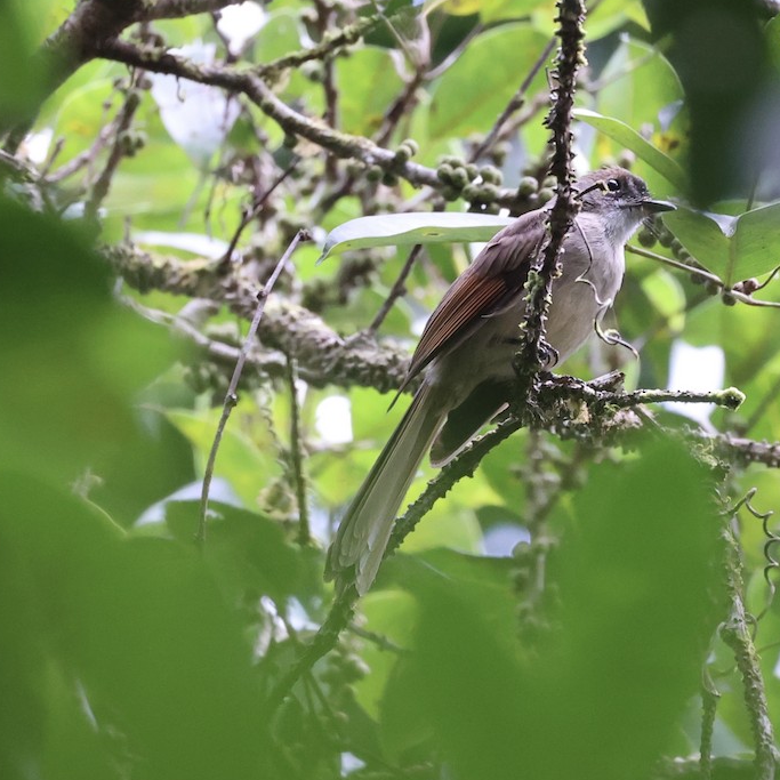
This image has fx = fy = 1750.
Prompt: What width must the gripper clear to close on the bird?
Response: Roughly 5.6 cm

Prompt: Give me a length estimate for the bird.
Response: Roughly 21.3 cm

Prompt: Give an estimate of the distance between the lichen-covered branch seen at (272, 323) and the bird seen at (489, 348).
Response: Roughly 9.3 cm

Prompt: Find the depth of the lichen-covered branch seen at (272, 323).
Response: Roughly 74.8 cm

